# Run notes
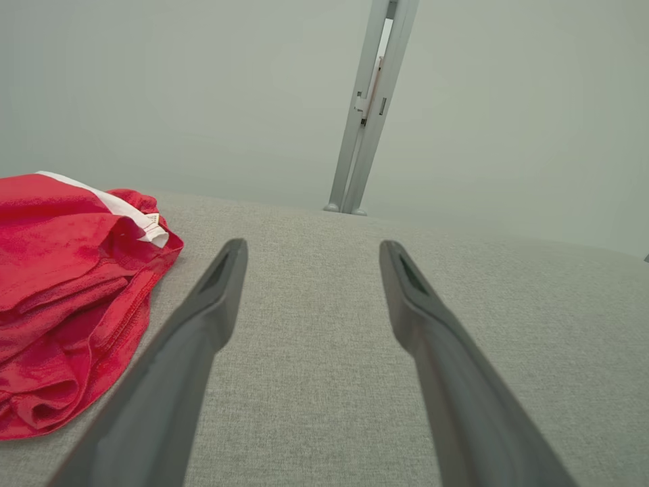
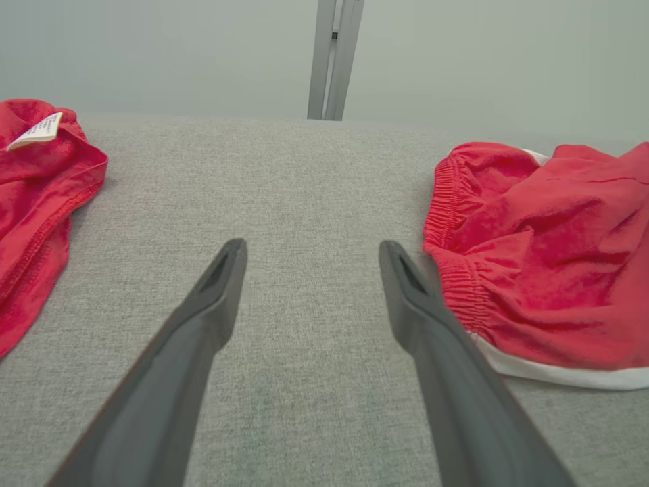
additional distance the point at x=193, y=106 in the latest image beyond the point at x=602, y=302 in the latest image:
442 mm.
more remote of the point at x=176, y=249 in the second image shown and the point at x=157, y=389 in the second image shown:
The point at x=176, y=249 in the second image shown.
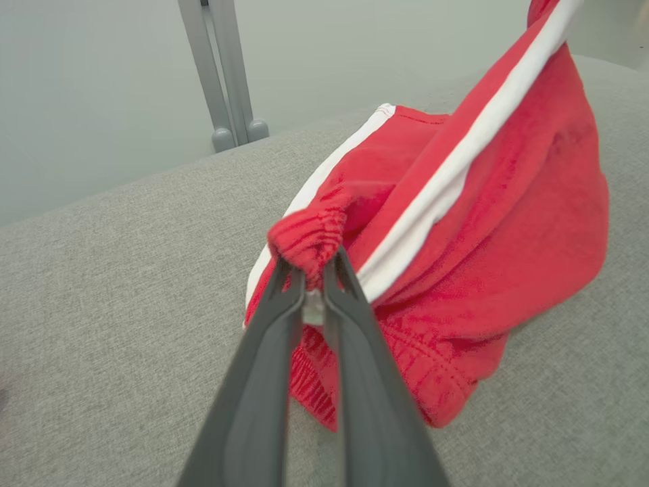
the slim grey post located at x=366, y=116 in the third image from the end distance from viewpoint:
710 mm.
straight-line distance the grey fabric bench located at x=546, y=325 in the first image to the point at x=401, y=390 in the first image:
199 mm.
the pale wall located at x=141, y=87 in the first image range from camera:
628 mm.
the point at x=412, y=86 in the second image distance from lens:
695 mm.
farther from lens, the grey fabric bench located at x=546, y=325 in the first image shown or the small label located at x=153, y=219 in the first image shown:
The grey fabric bench.
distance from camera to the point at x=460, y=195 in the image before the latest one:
242 mm.
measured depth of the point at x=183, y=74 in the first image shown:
625 mm.
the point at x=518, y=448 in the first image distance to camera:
54 mm.
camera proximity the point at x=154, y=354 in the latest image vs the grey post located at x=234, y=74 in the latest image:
The point at x=154, y=354 in the latest image.
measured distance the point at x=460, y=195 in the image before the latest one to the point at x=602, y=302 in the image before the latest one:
103 mm.
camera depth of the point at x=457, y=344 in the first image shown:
72 mm.
